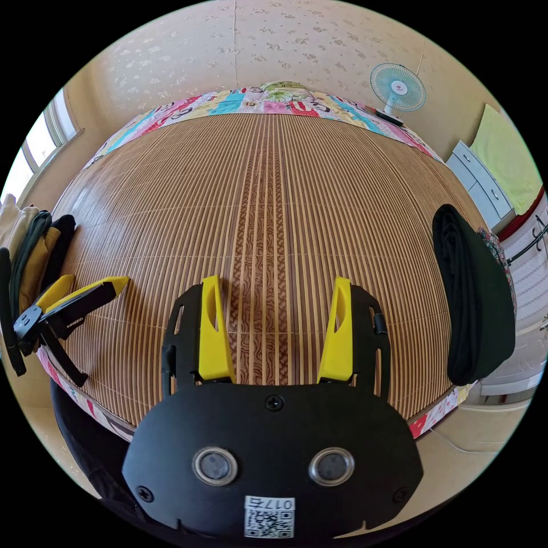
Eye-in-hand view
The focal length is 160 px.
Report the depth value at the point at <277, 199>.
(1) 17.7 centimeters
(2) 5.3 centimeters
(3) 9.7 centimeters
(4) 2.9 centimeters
(1)
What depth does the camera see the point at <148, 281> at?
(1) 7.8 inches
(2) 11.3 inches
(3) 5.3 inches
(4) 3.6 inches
(3)
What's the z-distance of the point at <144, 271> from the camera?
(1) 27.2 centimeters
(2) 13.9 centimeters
(2)
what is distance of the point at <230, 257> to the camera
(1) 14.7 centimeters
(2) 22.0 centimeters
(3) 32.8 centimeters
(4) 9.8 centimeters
(1)
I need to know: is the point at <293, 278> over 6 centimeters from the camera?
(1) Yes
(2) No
(1)
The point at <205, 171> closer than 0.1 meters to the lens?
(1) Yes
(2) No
(2)
